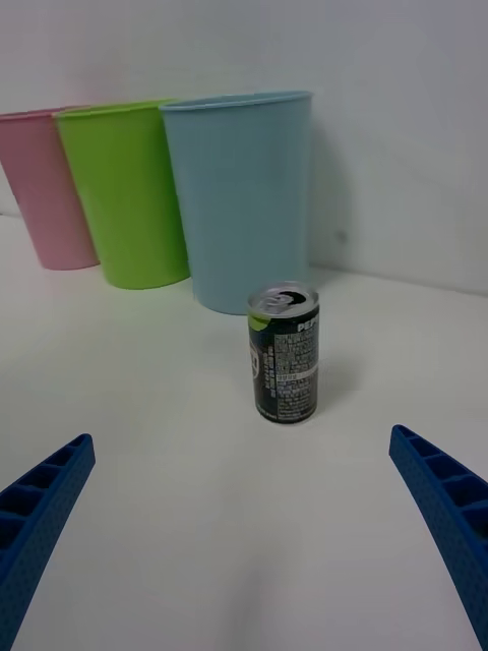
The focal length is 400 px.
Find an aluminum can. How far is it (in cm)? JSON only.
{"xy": [283, 353], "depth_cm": 28.1}
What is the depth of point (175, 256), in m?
0.548
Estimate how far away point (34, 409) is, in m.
0.360
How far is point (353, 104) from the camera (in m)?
0.449
